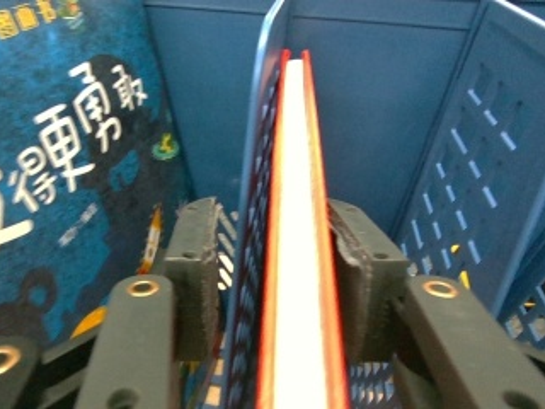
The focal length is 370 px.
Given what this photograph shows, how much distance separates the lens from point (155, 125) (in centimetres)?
18.6

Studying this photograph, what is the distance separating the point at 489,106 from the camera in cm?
14.6

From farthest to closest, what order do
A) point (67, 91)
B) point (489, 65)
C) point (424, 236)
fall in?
point (424, 236), point (489, 65), point (67, 91)

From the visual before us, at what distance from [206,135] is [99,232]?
9.2 cm

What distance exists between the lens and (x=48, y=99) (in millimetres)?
116

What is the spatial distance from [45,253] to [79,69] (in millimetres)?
68

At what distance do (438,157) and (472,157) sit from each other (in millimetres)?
35

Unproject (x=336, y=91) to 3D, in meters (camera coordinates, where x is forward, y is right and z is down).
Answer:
(0.189, 0.031, -0.057)

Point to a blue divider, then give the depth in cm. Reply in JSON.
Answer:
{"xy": [251, 171], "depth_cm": 9.8}

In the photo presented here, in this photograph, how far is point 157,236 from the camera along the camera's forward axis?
0.629 ft

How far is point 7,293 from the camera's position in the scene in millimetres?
103

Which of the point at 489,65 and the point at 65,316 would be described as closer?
the point at 65,316

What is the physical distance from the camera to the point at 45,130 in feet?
0.377

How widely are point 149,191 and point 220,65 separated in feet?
0.243

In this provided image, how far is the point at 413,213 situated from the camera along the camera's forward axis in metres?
0.211

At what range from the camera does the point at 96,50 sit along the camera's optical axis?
0.453 feet

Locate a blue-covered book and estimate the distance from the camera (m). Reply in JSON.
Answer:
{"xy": [4, 171], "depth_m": 0.100}

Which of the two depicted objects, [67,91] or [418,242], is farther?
[418,242]

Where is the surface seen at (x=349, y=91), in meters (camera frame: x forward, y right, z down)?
(0.188, 0.038, -0.056)
